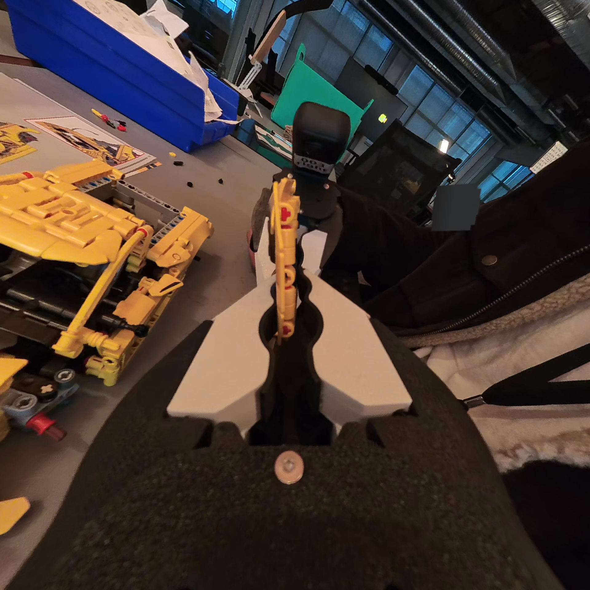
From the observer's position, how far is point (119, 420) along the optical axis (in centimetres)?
6.2

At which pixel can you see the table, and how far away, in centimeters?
(223, 281), 26.8 centimeters

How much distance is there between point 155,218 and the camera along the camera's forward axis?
0.255 metres

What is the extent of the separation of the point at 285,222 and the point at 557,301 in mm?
269

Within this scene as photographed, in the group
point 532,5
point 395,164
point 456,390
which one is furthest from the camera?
point 532,5

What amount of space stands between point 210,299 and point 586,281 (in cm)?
32.7

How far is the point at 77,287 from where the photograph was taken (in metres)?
0.145

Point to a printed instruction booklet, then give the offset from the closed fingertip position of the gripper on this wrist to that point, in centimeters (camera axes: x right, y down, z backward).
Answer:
(92, 143), offset (-25.3, -17.5, -15.7)

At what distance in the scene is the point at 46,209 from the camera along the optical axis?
13.3 centimetres

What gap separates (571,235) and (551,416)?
0.167 m

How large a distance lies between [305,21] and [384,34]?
157.8cm

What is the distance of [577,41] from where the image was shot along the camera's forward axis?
2.381m

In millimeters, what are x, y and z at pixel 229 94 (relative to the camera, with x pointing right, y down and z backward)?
(-143, -435, -537)

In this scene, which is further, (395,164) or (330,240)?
(395,164)

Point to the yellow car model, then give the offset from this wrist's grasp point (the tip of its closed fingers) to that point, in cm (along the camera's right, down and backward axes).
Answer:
(80, 242), offset (-11.3, -1.3, 2.2)

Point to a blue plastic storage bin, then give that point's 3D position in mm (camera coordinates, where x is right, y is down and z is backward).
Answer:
(121,76), at (-263, -331, -376)

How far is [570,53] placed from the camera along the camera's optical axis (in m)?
3.029

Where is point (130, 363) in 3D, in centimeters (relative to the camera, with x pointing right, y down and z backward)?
(-11.0, 4.6, -16.6)

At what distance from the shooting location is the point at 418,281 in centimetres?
35.0

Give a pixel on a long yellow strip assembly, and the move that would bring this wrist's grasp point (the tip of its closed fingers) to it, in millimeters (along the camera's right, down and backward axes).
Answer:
(285,255), offset (-4, -1, 55)

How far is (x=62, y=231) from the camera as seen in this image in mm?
129

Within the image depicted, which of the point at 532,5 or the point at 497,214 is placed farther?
the point at 532,5
